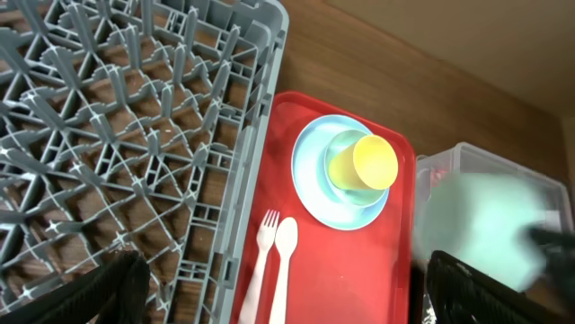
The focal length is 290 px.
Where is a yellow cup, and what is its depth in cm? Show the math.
Location: (362, 169)
Edge pixels: (330, 162), (397, 162)
Size in pixels = 397 - 330 = 67 px
True size ~ 9.4 cm
Depth = focal length * true size / size in pixels = 290 * 9.4 / 67 = 40.7 cm
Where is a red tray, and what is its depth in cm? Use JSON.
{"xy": [348, 284], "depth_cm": 44.3}
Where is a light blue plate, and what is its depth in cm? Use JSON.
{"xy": [342, 216], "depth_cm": 45.5}
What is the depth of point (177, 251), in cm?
35.3
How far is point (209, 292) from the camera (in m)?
0.36
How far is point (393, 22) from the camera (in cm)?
58.6
